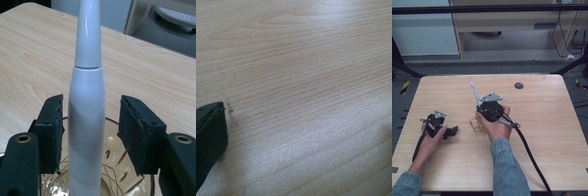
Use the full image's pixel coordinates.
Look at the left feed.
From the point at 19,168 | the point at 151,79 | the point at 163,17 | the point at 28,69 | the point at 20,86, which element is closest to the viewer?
the point at 19,168

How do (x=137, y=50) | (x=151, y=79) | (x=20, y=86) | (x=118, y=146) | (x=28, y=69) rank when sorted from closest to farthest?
(x=118, y=146) < (x=20, y=86) < (x=28, y=69) < (x=151, y=79) < (x=137, y=50)

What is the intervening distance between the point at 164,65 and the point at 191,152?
30.7 centimetres

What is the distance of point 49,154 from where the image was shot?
0.073 metres

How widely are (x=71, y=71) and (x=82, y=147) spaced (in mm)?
227

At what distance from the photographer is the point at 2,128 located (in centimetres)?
22.2

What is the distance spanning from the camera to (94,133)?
3.64 inches

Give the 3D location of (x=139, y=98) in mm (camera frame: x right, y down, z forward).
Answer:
(63, 1, 287)

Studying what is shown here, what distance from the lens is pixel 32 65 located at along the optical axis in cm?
30.4

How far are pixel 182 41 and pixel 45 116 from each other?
5.509ft

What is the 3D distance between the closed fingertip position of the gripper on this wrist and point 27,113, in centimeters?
16.1

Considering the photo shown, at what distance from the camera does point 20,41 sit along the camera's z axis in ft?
1.131

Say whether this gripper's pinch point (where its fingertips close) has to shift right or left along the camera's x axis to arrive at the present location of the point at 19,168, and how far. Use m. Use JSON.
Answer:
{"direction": "left", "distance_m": 0.019}

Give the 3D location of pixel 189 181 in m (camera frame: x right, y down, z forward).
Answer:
(0.026, 0.024, 0.054)

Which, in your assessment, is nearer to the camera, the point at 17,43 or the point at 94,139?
the point at 94,139

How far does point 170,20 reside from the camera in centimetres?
158.8

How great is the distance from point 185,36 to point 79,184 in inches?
68.96

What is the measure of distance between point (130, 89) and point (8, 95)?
0.193 meters

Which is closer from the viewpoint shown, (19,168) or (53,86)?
(19,168)

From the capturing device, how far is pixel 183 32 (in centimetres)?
162.8

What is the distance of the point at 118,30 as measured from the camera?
4.596 feet

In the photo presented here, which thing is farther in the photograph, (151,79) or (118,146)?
(151,79)

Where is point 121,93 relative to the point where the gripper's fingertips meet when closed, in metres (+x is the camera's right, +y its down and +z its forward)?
(0.041, -0.014, 0.175)

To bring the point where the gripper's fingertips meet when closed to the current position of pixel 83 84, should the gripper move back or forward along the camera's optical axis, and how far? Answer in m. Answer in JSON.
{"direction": "back", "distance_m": 0.027}

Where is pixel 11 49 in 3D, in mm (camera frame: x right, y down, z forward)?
(-168, -94, 325)

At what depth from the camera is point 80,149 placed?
3.71 inches

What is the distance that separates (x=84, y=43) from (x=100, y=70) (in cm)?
1.5
